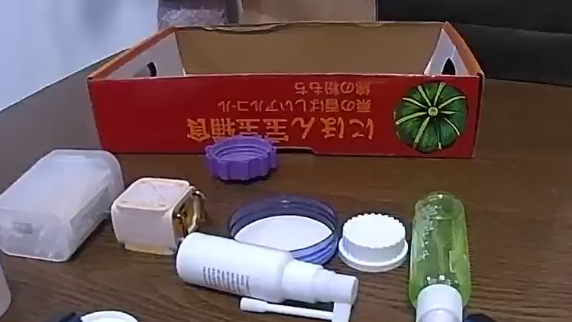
- If the picture were rotated 90 degrees to the left, would the spray bottle @ <439, 261> sit below or above the small cap @ <240, 160>?
- above
- In the camera view, does sliding the plug adapter @ <153, 214> away from the flat lid @ <284, 229> mean moving it right or left?
- left
- Does the plug adapter @ <153, 214> lie within pixel columns 0 to width / 2?
- yes
- Suppose the flat lid @ <284, 229> is moved to where the spray bottle @ <439, 261> now sits. Which way does it go in the image, left or right?
- right
